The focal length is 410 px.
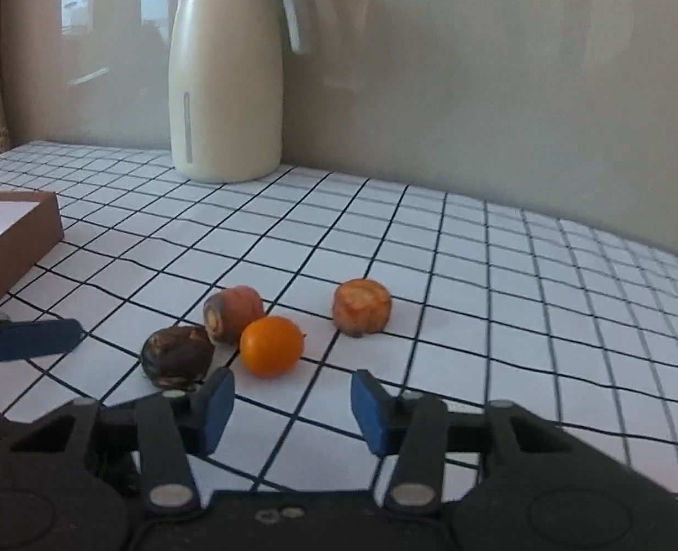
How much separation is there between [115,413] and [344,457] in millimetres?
122

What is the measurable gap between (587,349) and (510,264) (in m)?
0.11

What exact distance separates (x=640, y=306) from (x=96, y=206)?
545mm

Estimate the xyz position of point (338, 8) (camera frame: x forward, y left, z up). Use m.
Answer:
(0.405, -0.008, 0.308)

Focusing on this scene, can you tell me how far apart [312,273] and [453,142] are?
0.859ft

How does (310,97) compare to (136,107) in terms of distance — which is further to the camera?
(136,107)

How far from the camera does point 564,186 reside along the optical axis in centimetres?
43.0

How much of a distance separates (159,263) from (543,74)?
43.3cm

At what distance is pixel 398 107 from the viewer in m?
0.45

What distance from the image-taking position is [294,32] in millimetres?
353

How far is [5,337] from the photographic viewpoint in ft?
0.42

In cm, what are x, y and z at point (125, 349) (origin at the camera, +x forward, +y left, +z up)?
(21.6, 12.5, -4.4)

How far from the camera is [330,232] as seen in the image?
0.36 meters

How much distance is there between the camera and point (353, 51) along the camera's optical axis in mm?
428

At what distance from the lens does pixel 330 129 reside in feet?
1.58

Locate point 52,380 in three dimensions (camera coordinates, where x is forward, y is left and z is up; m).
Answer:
(0.185, 0.159, -0.060)

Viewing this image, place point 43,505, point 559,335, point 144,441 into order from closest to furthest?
point 43,505 → point 144,441 → point 559,335

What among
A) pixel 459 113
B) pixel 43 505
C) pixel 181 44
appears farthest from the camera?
pixel 459 113

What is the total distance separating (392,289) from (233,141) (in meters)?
0.24

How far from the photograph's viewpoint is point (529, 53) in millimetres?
371

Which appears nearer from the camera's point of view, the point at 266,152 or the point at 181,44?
the point at 181,44

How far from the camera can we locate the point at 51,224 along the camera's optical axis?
0.29 m

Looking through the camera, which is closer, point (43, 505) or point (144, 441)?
point (43, 505)
